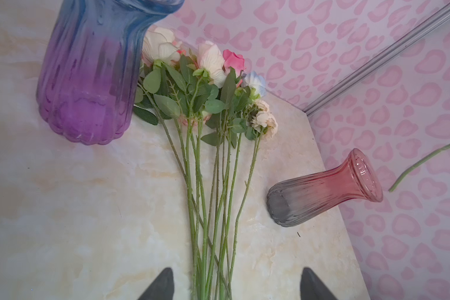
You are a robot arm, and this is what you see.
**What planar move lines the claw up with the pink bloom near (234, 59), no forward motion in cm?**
0.3 cm to the right, 8.8 cm up

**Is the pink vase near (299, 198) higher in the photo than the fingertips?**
Yes

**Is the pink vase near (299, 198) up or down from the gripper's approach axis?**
Down

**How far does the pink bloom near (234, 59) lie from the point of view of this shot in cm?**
Approx. 42.4 cm

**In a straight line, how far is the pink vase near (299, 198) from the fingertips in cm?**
Approx. 36.1 cm

